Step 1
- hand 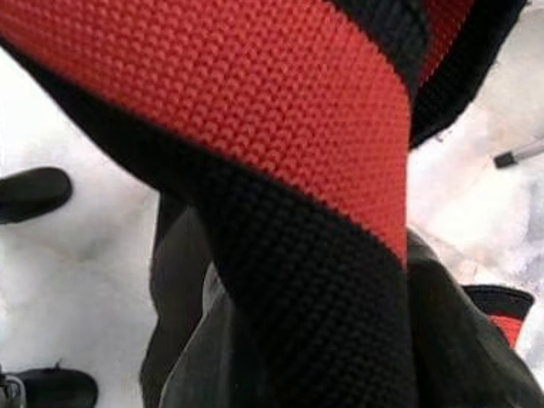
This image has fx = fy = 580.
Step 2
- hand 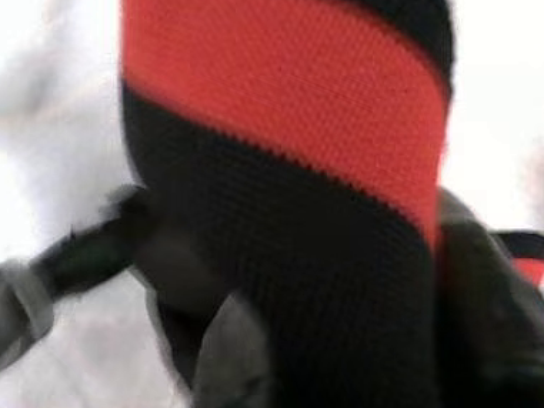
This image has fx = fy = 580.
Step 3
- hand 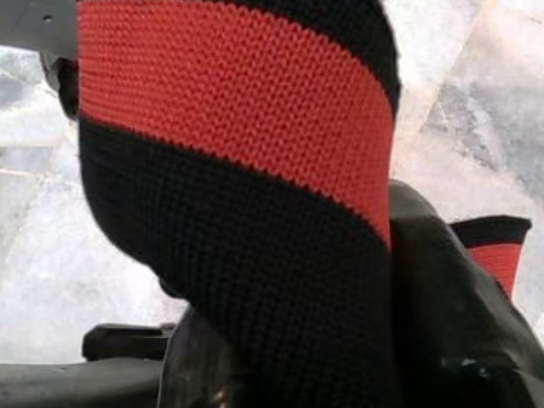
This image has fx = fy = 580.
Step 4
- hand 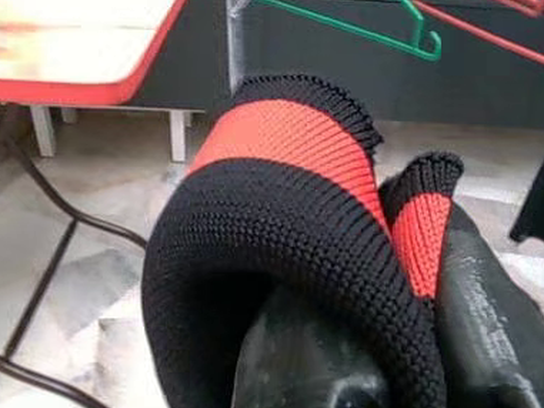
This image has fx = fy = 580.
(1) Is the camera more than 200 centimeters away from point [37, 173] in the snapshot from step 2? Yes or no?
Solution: No
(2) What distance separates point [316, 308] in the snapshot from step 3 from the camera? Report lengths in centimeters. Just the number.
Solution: 5.6
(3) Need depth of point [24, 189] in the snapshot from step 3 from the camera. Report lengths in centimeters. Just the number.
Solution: 85.8
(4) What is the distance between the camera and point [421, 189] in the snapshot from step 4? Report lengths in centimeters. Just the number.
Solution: 7.8
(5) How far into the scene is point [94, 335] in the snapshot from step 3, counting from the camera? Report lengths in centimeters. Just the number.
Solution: 43.7
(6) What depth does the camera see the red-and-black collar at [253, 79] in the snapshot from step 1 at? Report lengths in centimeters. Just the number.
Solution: 5.3
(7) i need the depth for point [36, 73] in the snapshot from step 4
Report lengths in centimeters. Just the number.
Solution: 47.7
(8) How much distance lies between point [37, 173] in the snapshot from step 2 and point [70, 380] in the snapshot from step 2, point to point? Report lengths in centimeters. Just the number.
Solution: 26.0
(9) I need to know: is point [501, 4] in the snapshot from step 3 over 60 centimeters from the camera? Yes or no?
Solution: Yes
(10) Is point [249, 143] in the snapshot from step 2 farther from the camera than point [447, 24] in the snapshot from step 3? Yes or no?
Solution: No
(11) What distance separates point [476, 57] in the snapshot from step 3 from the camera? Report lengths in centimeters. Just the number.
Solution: 80.2
